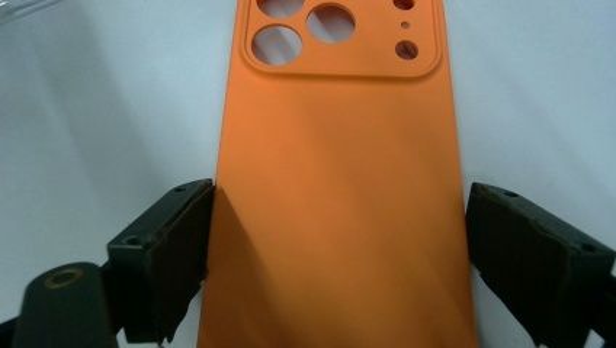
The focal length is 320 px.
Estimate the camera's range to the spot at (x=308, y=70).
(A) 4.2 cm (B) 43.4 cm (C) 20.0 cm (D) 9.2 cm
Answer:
(D) 9.2 cm
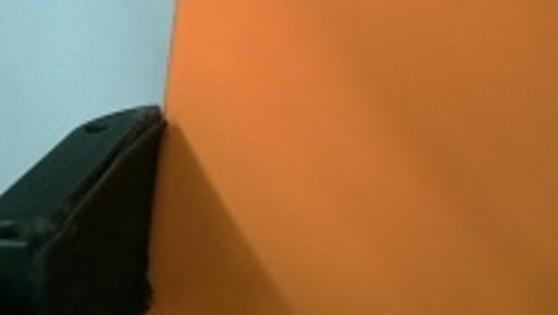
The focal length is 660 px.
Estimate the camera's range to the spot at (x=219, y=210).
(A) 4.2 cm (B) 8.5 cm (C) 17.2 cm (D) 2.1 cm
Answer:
(B) 8.5 cm
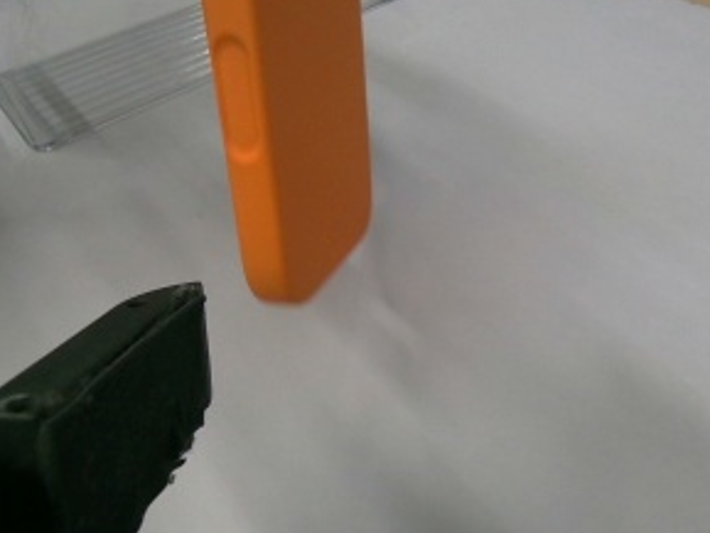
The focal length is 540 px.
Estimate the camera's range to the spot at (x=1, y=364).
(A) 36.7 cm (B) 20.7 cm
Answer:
(B) 20.7 cm
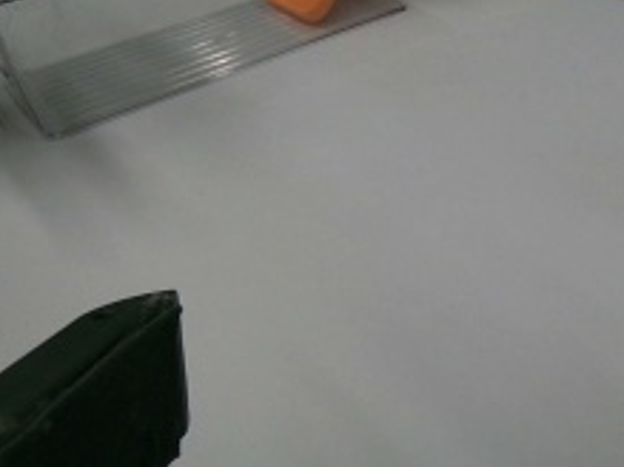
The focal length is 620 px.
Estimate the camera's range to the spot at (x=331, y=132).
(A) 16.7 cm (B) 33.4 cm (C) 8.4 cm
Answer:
(B) 33.4 cm
